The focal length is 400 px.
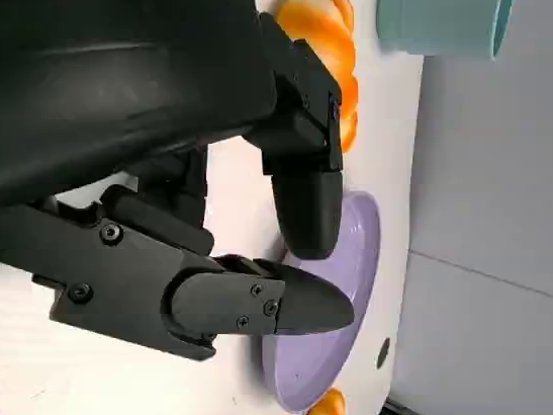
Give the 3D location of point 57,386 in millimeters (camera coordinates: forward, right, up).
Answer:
(167, -93, -76)

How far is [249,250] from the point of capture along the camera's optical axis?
0.867 feet

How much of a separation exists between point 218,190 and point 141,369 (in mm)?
104

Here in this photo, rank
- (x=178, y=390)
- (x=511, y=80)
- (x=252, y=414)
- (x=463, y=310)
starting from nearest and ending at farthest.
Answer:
(x=178, y=390)
(x=252, y=414)
(x=511, y=80)
(x=463, y=310)

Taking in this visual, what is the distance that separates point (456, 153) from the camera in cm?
51.7

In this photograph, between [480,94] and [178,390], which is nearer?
[178,390]

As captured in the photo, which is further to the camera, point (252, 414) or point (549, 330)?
point (549, 330)

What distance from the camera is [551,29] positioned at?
41.2 centimetres

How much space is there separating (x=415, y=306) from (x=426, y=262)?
0.088m

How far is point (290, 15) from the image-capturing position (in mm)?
206

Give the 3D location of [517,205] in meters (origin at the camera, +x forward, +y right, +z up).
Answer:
(0.494, 0.303, 0.002)

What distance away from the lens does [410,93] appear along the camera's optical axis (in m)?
0.469

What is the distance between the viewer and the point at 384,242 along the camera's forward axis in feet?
1.684

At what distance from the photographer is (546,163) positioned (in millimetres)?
457

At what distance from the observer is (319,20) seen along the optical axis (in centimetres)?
20.2

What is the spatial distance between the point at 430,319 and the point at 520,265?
0.174 metres

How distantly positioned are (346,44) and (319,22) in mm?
18

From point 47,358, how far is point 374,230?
298 millimetres

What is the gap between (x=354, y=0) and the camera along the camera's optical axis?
306mm

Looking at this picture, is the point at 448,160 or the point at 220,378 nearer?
the point at 220,378

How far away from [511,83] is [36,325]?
1.653ft

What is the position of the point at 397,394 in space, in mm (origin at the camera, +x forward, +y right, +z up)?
(745, 232, -358)

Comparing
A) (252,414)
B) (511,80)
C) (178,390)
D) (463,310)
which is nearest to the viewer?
(178,390)
